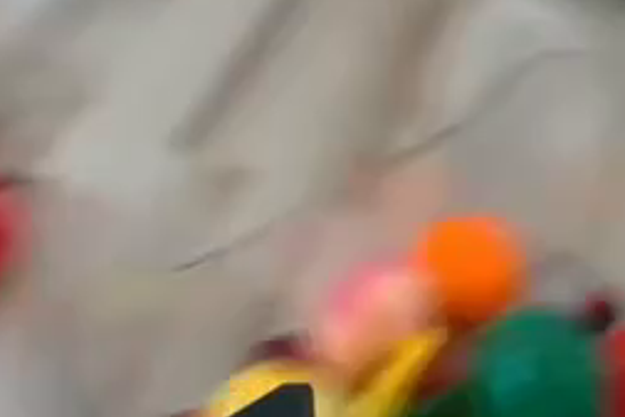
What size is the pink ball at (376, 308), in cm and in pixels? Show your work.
Physical size ≈ 5.6 cm
Edges: (314, 356), (422, 274)
Apparent size = √((422 − 314)² + (356 − 274)²) = 136 px
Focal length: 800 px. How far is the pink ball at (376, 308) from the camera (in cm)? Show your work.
Distance from the camera = focal length × physical size / apparent size = 800 × 5.6 / 136 = 32.9 cm
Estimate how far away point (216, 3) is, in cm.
46.5
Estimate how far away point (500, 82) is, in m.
0.485
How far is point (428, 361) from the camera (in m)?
0.325
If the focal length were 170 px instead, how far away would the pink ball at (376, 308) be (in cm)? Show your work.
Distance from the camera = focal length × physical size / apparent size = 170 × 5.6 / 136 = 7.0 cm
